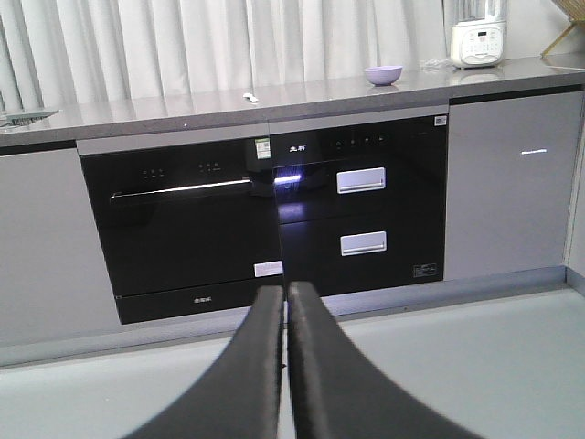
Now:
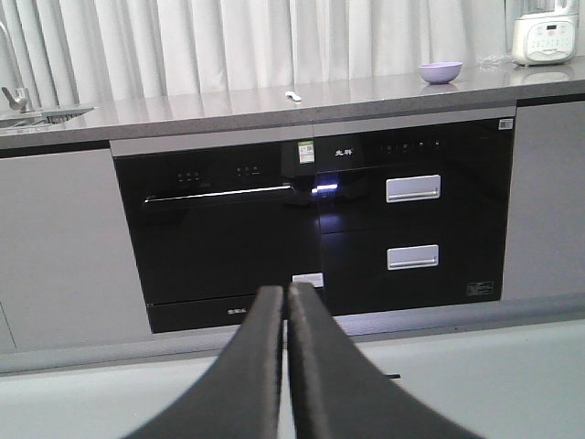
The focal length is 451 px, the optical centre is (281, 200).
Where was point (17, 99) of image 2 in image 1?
out of view
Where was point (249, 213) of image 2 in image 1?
[211, 207]
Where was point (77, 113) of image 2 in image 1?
[42, 116]
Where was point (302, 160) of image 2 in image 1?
[259, 156]
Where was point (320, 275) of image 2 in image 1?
[280, 263]
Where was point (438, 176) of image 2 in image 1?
[383, 169]
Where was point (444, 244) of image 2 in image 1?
[391, 231]
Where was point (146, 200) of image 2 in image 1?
[113, 196]
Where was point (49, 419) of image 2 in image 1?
[23, 409]
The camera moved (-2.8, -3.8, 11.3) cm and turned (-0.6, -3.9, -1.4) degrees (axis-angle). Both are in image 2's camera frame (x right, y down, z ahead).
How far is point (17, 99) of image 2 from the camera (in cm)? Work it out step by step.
Same point in image 1: out of view, so can't triangulate
Depth ≈ 173.8 cm
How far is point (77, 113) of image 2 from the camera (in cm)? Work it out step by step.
Same point in image 1: (42, 116)
Lens distortion: small
Without the rotation = (42, 116) rotated by (0.6, 3.9, 1.4) degrees = (82, 109)
Parallax in x = 82 - 77 = 5 px, too small to triangulate
Depth ≈ 173.8 cm
